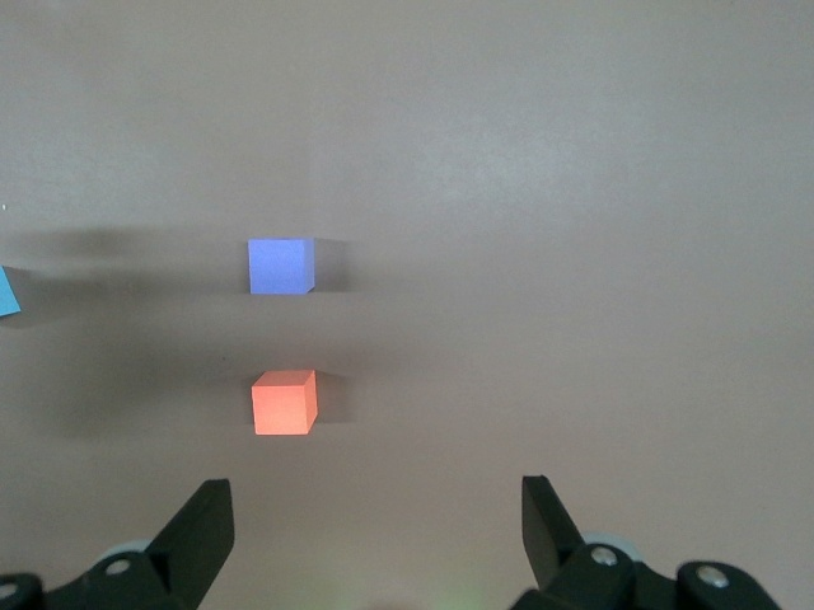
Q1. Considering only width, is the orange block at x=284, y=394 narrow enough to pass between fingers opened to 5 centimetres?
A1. no

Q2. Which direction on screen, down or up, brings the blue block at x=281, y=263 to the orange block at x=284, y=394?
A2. down

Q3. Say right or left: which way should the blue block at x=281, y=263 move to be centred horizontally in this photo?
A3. right

